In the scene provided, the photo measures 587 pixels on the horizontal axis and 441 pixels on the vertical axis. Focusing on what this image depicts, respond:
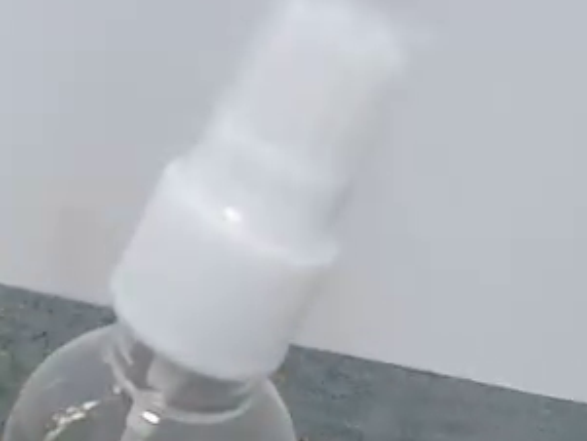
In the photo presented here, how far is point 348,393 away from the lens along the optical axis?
39.9cm

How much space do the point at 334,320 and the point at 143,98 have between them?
0.141m

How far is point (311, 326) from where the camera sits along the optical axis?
0.415 meters

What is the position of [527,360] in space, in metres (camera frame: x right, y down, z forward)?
(0.112, 0.068, 0.435)

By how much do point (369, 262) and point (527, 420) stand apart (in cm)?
10.8

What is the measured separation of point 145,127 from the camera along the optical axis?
13.80 inches

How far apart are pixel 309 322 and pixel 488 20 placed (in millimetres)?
154

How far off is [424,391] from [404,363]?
0.019m

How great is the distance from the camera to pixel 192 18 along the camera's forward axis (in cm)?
32.8

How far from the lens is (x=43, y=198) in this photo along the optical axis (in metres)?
0.364

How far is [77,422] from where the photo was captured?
11.4cm

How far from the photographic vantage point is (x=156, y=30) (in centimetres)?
32.9

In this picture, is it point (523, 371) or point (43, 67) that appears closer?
point (43, 67)

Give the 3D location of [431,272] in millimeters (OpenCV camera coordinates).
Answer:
(62, 24, 404)

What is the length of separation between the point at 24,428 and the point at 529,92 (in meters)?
0.284

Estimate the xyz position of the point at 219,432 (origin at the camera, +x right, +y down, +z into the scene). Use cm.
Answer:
(-1.0, 2.8, 11.5)

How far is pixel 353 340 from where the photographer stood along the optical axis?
421 millimetres

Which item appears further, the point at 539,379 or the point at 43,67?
the point at 539,379

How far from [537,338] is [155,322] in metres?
0.351

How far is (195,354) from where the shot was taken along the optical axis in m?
0.107
